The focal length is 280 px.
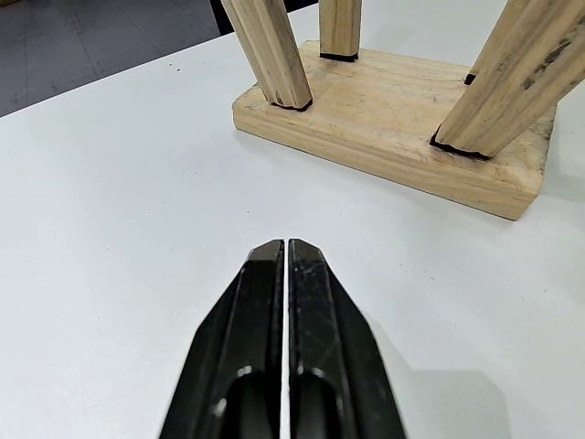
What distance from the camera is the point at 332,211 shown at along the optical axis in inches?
7.38

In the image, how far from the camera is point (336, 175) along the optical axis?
0.21m

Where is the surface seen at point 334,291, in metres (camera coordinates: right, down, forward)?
(0.010, 0.014, 0.067)

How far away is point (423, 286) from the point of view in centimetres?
15.1

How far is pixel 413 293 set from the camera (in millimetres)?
149

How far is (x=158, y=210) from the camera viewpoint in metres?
0.20

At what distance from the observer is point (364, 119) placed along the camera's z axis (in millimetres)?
206

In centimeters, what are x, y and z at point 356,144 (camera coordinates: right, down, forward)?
(4.6, -6.3, 19.7)

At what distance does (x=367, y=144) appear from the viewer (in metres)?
0.19

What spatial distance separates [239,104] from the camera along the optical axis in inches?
9.08

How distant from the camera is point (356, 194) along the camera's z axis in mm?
195
